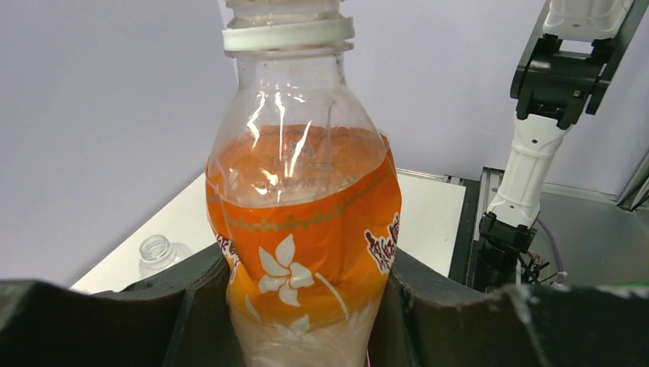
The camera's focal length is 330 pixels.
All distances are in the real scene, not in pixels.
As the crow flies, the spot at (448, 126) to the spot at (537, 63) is 44.8 centimeters.
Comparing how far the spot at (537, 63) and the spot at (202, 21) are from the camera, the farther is the spot at (202, 21).
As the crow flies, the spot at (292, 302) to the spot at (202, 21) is 94.7 centimeters.
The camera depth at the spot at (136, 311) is 5.0 centimeters.
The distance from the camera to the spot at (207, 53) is 88.9 centimeters.
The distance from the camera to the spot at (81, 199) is 66.4 centimeters.
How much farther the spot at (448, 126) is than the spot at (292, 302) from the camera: 75.2 centimeters.
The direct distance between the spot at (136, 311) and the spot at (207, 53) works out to 96.4 centimeters.
